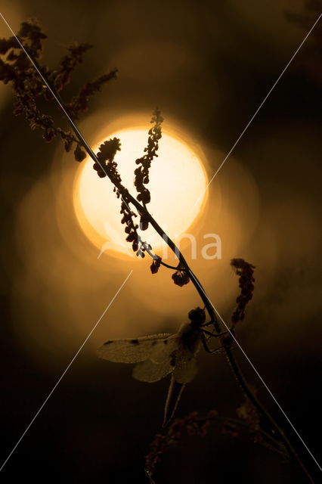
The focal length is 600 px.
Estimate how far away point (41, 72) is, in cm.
19.1
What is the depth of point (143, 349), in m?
0.21
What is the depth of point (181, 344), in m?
0.21
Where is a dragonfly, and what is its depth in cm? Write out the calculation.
Location: (164, 355)
Edge pixels: (100, 357), (217, 336)
Size in pixels = √((217 - 100)² + (357 - 336)²) = 119 px
Real size ≈ 4.2 cm
Depth = focal length · real size / size in pixels = 600 · 4.2 / 119 = 21.2 cm
